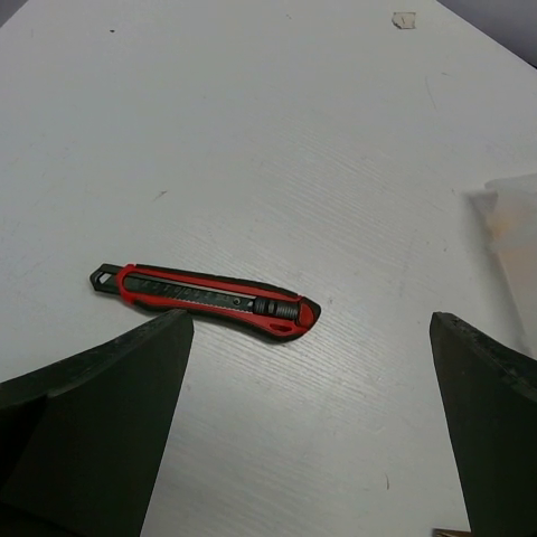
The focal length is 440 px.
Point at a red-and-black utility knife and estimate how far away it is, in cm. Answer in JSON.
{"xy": [274, 312], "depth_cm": 31.7}
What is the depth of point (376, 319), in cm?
36.1
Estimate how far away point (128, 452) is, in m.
0.10
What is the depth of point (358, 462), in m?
0.33
